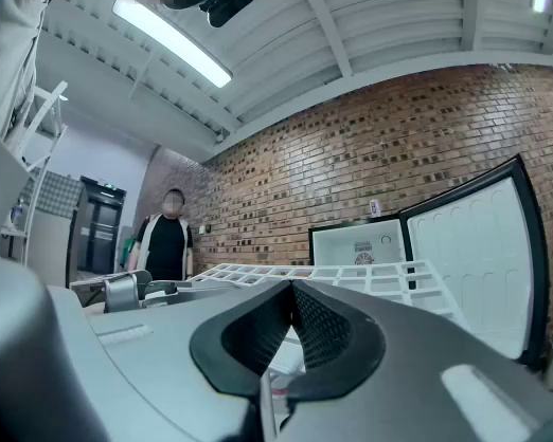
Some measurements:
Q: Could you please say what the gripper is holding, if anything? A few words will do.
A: Nothing clearly visible
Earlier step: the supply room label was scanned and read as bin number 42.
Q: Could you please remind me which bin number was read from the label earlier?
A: The bin number read earlier was 42.
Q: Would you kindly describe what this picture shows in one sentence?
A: A wide-angle view from a gripper with dark jaws shows a room with a brick wall, a white slatted rack, an open white-lined container with a dark-edged lid, and a person standing in the background.
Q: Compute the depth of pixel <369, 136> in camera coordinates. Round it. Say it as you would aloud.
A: Ninety-four centimetres
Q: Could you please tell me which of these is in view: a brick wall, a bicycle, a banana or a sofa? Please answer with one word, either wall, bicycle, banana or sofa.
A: Wall
